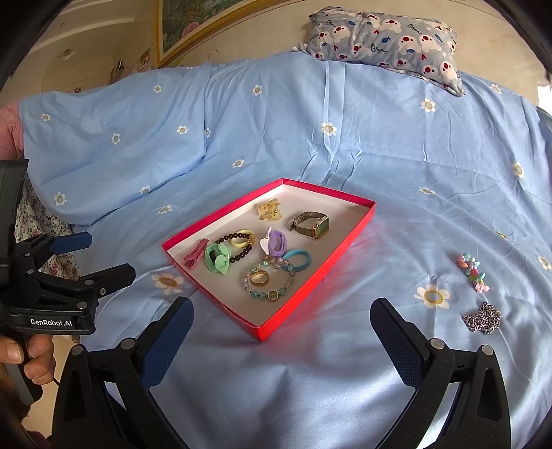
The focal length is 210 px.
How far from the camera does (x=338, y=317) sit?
0.184 meters

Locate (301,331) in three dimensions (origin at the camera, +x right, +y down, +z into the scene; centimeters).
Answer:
(1.9, 8.6, 17.9)

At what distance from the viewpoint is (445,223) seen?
0.281 meters

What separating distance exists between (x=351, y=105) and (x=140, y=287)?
2.209 ft

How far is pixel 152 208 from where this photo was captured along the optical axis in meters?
0.522

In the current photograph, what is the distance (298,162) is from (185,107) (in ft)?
2.060

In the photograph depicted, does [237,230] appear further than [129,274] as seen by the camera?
Yes

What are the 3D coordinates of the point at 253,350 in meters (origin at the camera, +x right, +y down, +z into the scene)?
(-0.023, 0.098, 0.164)

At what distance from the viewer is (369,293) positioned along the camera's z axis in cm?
20.6

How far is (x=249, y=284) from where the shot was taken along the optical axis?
24.4 cm

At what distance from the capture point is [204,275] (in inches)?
10.36

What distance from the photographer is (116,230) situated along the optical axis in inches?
17.49

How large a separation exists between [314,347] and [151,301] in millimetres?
183

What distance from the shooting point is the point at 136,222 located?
461 millimetres

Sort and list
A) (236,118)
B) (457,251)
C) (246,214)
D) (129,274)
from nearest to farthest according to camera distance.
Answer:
(129,274), (457,251), (246,214), (236,118)

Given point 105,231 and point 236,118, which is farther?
point 236,118

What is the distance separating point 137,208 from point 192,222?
288 mm

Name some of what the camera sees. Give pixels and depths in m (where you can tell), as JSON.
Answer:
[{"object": "patterned pillow", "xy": [383, 35]}, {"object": "bead bracelet", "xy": [268, 282]}, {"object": "watch", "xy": [311, 225]}, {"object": "red tray", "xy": [312, 287], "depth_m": 0.218}, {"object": "colourful bead string", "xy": [473, 272]}, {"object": "silver chain", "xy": [482, 322]}]
